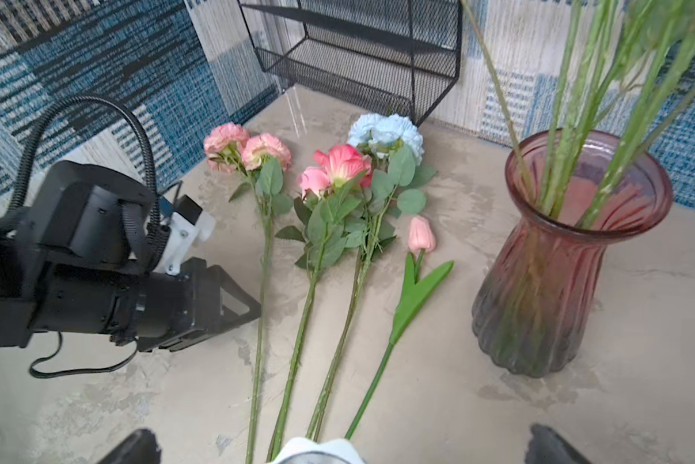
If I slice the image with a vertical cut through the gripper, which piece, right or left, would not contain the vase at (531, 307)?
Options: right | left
left
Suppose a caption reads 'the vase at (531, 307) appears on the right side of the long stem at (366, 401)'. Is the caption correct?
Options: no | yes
yes
